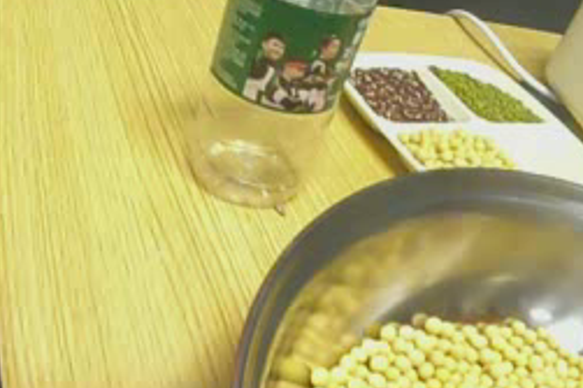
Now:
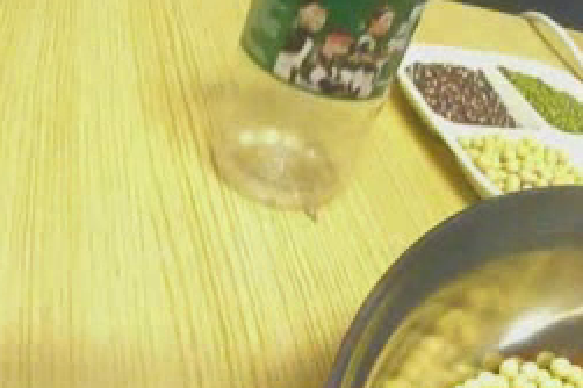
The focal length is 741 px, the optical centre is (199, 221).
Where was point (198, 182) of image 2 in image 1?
[181, 190]
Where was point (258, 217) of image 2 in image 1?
[236, 216]
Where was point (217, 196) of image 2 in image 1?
[199, 201]
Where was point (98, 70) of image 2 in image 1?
[81, 97]
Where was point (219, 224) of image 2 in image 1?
[205, 225]
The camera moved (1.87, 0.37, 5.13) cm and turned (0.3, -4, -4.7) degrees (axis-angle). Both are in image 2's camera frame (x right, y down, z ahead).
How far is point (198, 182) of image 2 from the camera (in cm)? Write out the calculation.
In image 1: (181, 190)
Lens distortion: too large to triangulate
Depth ≈ 30.6 cm
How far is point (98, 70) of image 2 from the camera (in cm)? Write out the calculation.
In image 1: (81, 97)
Lens distortion: too large to triangulate
Depth ≈ 35.3 cm
